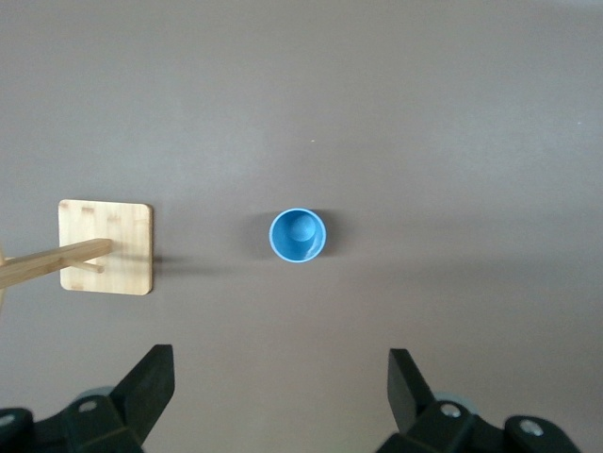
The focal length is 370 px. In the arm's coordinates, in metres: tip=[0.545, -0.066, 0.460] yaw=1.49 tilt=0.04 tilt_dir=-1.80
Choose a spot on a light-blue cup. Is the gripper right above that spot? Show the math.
Light-blue cup: at (298, 231)
Where the gripper would land: (308, 247)
Offset right in the image ≈ -0.017 m
Offset up in the image ≈ 0.024 m
Image right, in the arm's axes = (cos(yaw), sin(yaw)) = (cos(1.49), sin(1.49)) = (0.081, 0.997)
Image up, in the arm's axes = (-sin(yaw), cos(yaw)) = (-0.997, 0.081)
Move = offset right · image right + offset up · image up = -0.017 · (0.081, 0.997) + 0.024 · (-0.997, 0.081) = (-0.025, -0.015) m
Target = tip + move = (0.545, -0.066) + (-0.025, -0.015) = (0.520, -0.081) m
Distance to move = √((-0.025)² + (-0.015)²) = 0.029 m
Lined up (within 0.02 m)? 0.029 ≥ 0.02, so no
